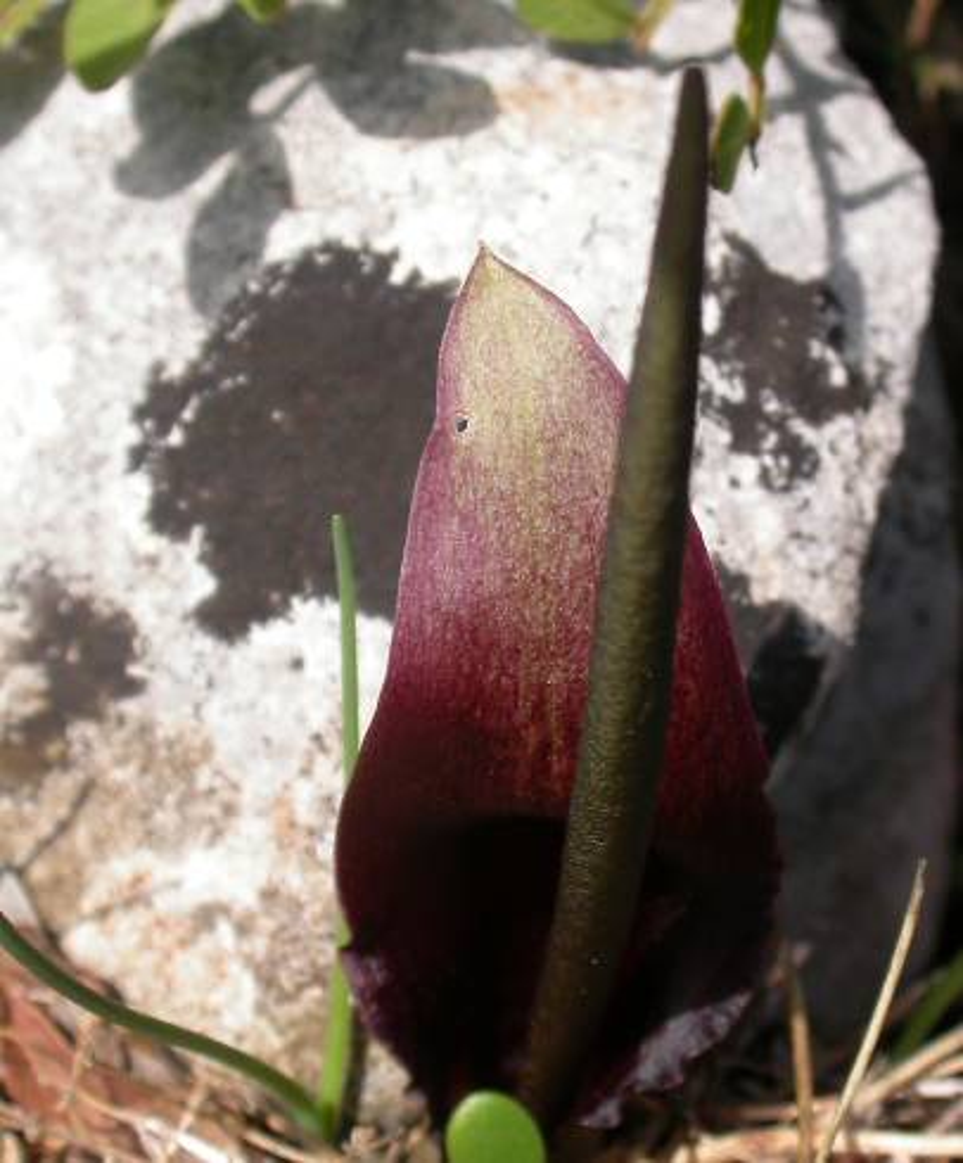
For the dark red petal-like sheath versus the surface at <39, 267>, closer to the camera is the dark red petal-like sheath.
As the crow flies, the dark red petal-like sheath seen at <523, 736> to the grass blade seen at <352, 739> is 2.5 centimetres.
The grass blade seen at <352, 739> has a depth from the camera of 28.2 centimetres.
The picture puts the surface at <774, 160> at a depth of 34.2 centimetres.
The surface at <292, 765> sits 30.1 centimetres from the camera.
